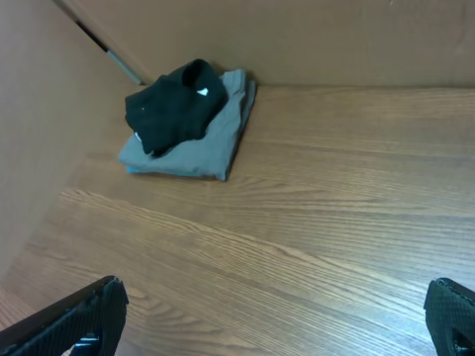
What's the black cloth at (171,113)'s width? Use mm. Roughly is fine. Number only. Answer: 218
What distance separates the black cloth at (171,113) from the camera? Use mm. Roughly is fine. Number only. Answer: 694
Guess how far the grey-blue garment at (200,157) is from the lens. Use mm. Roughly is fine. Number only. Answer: 677
